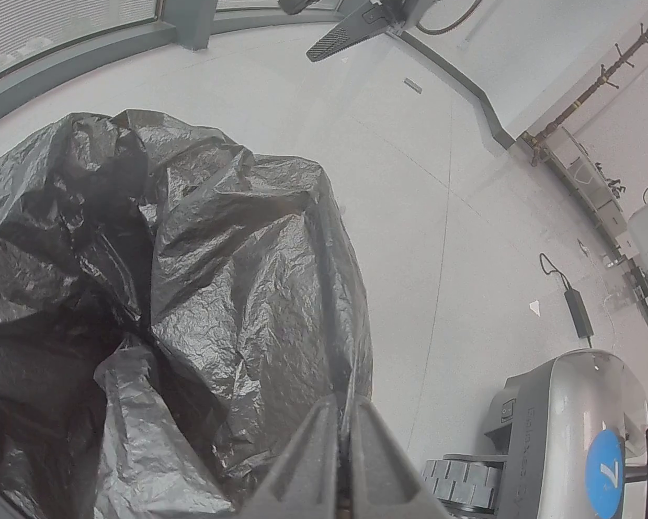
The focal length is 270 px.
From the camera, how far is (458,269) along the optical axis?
0.613 metres

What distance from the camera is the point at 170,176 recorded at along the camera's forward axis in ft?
0.381

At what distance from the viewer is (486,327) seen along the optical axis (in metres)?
0.556

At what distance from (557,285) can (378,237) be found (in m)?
0.955

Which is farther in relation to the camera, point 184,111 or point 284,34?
point 284,34

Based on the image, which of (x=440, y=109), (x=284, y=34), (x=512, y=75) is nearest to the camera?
(x=284, y=34)

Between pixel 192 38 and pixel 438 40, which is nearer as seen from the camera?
pixel 192 38

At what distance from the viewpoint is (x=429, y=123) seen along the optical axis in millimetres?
1045

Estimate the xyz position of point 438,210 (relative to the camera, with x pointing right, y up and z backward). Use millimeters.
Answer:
(312, 134, -703)

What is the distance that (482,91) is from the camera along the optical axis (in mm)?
2138

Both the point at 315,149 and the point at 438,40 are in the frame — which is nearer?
the point at 315,149

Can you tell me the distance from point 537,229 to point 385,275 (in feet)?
3.679

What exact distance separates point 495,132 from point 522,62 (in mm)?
934

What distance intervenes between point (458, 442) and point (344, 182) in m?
0.556

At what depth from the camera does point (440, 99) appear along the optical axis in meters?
1.389

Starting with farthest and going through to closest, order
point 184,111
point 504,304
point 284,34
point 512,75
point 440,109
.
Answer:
1. point 512,75
2. point 440,109
3. point 284,34
4. point 504,304
5. point 184,111

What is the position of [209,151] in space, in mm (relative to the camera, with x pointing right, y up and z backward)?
(-59, 56, -130)

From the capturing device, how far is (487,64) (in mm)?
2012

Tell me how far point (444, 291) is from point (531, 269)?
1.880 ft

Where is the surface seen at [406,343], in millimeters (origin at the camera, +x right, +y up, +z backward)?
(141, -144, -443)

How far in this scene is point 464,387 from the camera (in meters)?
0.445

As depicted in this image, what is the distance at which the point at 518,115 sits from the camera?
1510 mm

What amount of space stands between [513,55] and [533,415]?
121.24 inches
